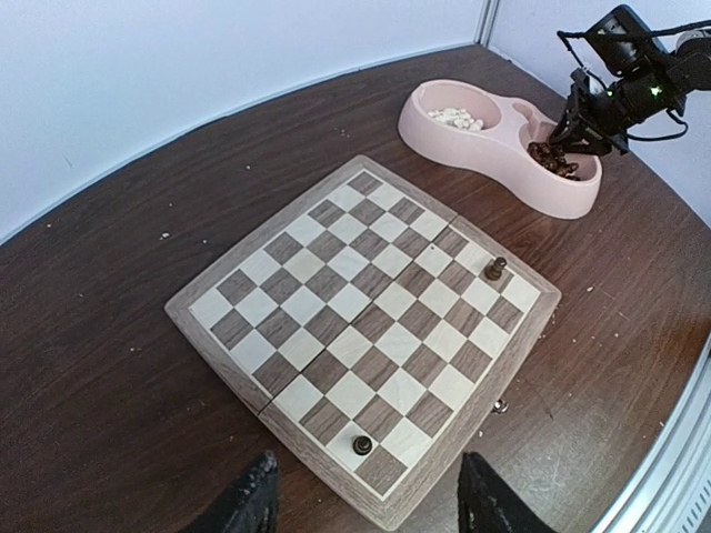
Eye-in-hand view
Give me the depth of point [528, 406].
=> Roughly 0.320m.
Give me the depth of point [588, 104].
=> Roughly 0.381m.
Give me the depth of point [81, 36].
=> Roughly 0.308m.
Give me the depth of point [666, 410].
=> Roughly 0.314m.
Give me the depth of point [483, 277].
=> Roughly 0.361m.
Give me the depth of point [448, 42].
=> Roughly 0.699m.
